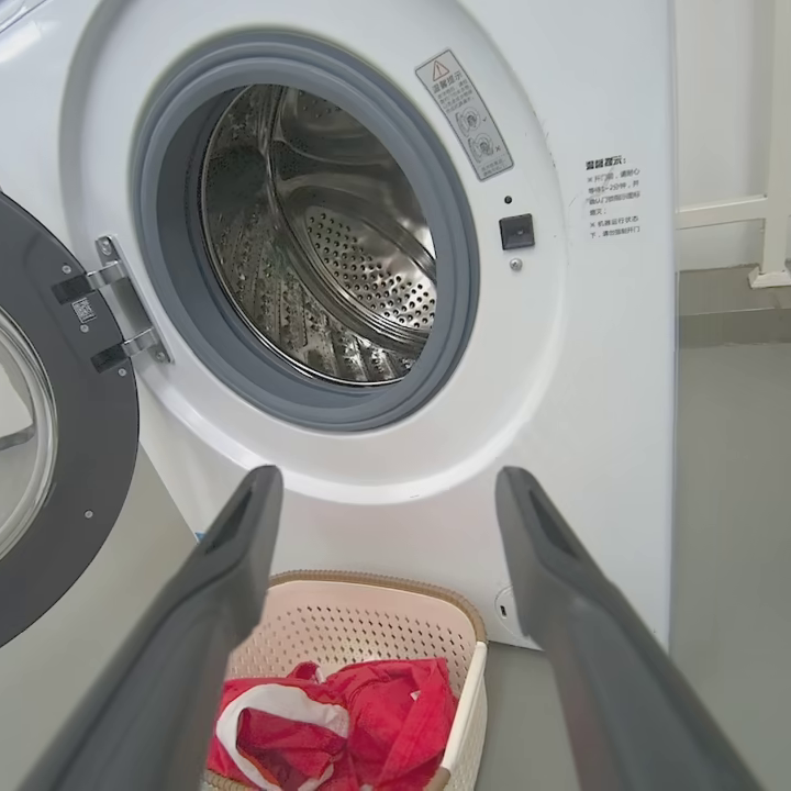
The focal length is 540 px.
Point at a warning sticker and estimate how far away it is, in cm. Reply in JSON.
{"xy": [443, 75], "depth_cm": 32.2}
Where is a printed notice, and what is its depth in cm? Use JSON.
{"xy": [614, 177], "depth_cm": 29.8}
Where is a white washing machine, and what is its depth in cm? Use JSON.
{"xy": [311, 149], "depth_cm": 70.9}
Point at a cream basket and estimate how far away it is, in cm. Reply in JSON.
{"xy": [341, 619], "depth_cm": 57.5}
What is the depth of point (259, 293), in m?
0.733
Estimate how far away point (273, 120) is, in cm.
69.9
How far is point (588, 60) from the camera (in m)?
0.276
